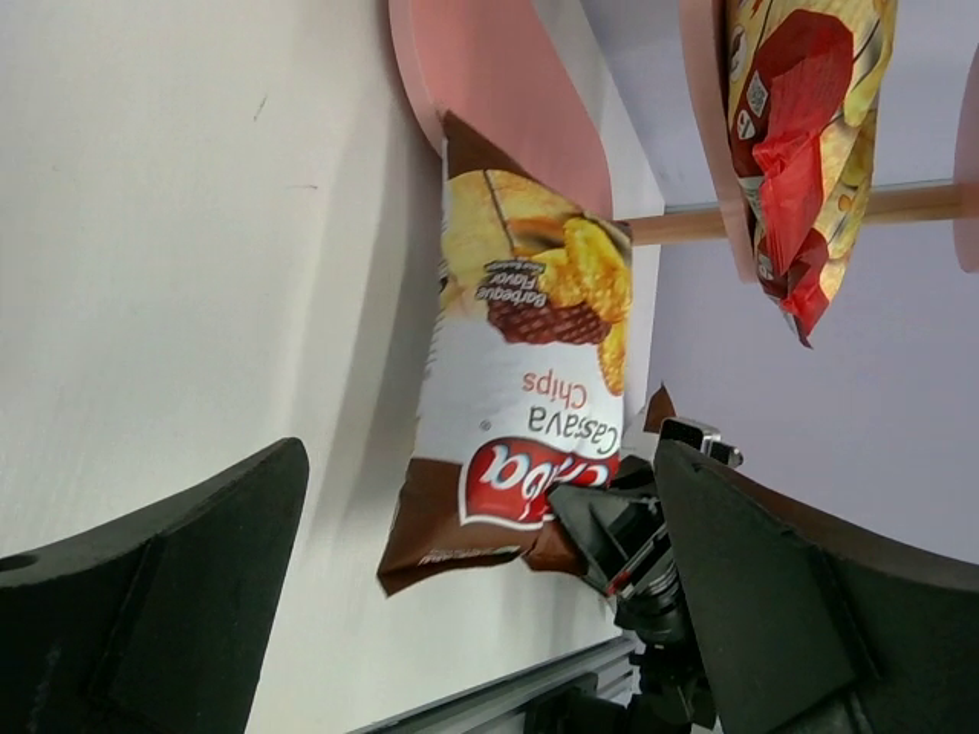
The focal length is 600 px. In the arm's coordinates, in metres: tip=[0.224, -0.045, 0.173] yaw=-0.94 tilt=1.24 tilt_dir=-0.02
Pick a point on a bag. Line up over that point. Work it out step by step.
Bag: at (525, 375)
Going straight down, the gripper lands at: (110, 414)
Offset right in the image ≈ 0.169 m
Offset up in the image ≈ 0.015 m
Image right, in the arm's axes = (cos(yaw), sin(yaw)) = (cos(-0.94), sin(-0.94)) = (0.590, -0.808)
Image up, in the arm's axes = (-sin(yaw), cos(yaw)) = (0.808, 0.590)
Move = offset right * image right + offset up * image up = 0.169 * (0.590, -0.808) + 0.015 * (0.808, 0.590) = (0.112, -0.128) m
New position = tip + move = (0.224, -0.045) + (0.112, -0.128) = (0.336, -0.173) m
Distance to move = sqrt(0.112^2 + (-0.128)^2) = 0.170 m
Lined up before moving (within 0.02 m)? 0.170 >= 0.02, so no
